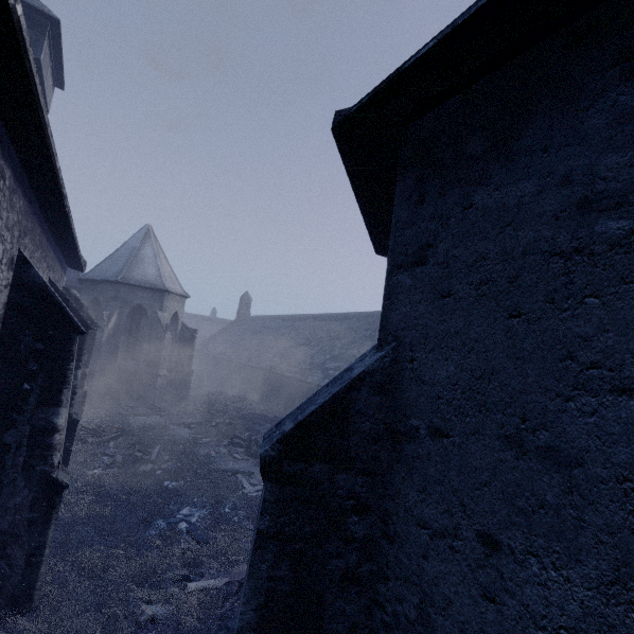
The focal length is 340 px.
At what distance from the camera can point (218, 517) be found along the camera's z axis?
8.80 metres

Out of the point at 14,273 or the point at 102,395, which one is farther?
the point at 102,395

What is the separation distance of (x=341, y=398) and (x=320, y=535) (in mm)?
1145

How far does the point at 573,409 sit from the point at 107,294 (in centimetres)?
2334

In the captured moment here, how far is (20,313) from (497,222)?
21.3 ft

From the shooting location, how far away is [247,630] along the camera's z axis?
267cm

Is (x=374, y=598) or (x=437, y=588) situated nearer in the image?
(x=437, y=588)

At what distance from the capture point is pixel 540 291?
7.11 ft

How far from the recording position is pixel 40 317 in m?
5.33

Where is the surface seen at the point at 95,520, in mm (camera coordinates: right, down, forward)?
(-5205, 4791, 7882)

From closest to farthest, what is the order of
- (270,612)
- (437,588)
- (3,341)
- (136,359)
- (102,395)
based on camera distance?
(437,588) < (270,612) < (3,341) < (102,395) < (136,359)

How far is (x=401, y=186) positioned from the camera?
3.41m

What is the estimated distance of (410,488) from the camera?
270cm

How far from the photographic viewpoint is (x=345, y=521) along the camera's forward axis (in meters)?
2.85

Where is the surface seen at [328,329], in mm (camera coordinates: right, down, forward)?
(1032, 1156, 31195)

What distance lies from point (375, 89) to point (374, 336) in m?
22.4

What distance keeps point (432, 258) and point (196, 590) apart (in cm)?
717

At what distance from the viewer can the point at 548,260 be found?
216 cm

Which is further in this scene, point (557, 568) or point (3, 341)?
point (3, 341)

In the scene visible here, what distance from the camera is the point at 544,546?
1.91 metres

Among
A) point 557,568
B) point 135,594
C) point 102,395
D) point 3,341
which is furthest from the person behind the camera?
point 102,395

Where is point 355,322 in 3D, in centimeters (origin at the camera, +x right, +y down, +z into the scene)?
(335, 54, 2930)

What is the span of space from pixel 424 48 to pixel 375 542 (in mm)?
3884
